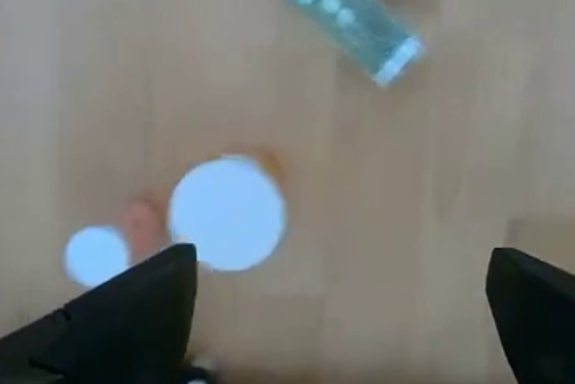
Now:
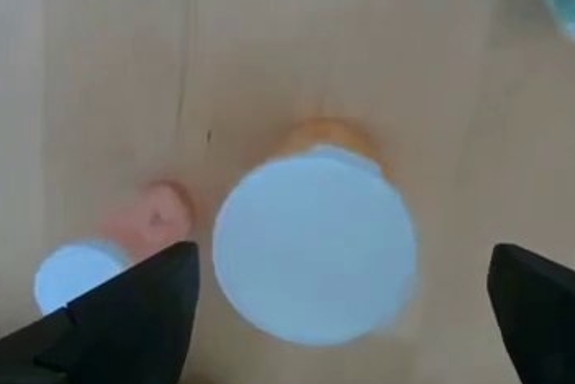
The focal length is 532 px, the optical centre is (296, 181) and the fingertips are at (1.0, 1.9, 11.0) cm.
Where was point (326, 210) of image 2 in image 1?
[229, 191]
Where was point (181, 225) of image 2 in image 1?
[151, 226]
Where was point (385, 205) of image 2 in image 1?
[261, 185]
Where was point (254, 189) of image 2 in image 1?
[189, 184]
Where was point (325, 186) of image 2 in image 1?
[227, 176]
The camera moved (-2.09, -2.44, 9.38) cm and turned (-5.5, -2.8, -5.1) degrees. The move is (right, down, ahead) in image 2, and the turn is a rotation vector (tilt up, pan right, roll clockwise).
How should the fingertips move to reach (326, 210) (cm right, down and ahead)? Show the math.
Same point in image 1: (229, 191)
Lens distortion: small
Corrected for the turn = (229, 191) rotated by (5.5, 2.8, 5.1) degrees = (257, 135)
Disparity in y = 135 - 210 = -75 px
Pixels from centre = 135 - 181 = -46 px
Depth = (focal length * move down - pixels from centre * move ahead) / disparity = (532 * (-2.44) - (-46) * 9.38) / (-75) = (-1298.08 - (-431.48)) / (-75) = -866.6 / (-75) = 11.6 cm
Right of the camera = (x - centre x) * depth / focal length = (326 - 296) * 11.6 / 532 = 0.7 cm
Down from the camera = (y - centre y) * depth / focal length = (210 - 181) * 11.6 / 532 = 0.6 cm
Offset = (right, down, depth) - fingertips = (0.7, 0.6, 11.6) - (1.0, 1.9, 11.0) = (-0.3, -1.3, 0.6) cm
Would the fingertips close on that exact spot? maybe
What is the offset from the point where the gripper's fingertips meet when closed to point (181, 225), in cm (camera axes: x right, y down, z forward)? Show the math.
Same point in image 1: (151, 226)
Lens distortion: small
Corrected for the turn = (151, 226) rotated by (5.5, 2.8, 5.1) degrees = (178, 163)
Disparity in y = 163 - 225 = -62 px
Pixels from centre = 163 - 181 = -18 px
Depth = (focal length * move down - pixels from centre * move ahead) / disparity = (532 * (-2.44) - (-18) * 9.38) / (-62) = (-1298.08 - (-168.84)) / (-62) = -1129.24 / (-62) = 18.2 cm
Right of the camera = (x - centre x) * depth / focal length = (181 - 296) * 18.2 / 532 = -3.9 cm
Down from the camera = (y - centre y) * depth / focal length = (225 - 181) * 18.2 / 532 = 1.5 cm
Offset = (right, down, depth) - fingertips = (-3.9, 1.5, 18.2) - (1.0, 1.9, 11.0) = (-4.9, -0.4, 7.2) cm
Would the fingertips close on that exact spot? no
